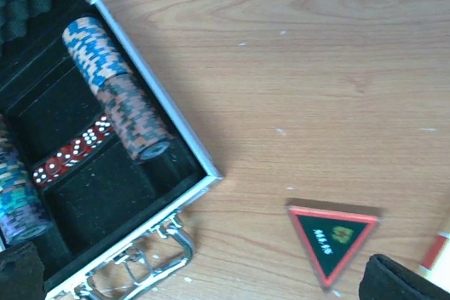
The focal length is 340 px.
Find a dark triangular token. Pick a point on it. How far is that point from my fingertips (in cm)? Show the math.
Where the fingertips would meet: pixel (205, 262), depth ≈ 9.6 cm
Dark triangular token: pixel (331, 235), depth ≈ 24.7 cm
Ahead = object depth - fingertip depth = 24.7 - 9.6 = 15.1 cm
Right of the fingertips ≈ 9.7 cm
Down from the fingertips ≈ 3.2 cm
Straight-line distance = √(ahead² + right² + down²) = √(15.1² + 9.7² + 3.2²) = 18.2 cm
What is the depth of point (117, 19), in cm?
33.6
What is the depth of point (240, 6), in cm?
29.7
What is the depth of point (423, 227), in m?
0.233
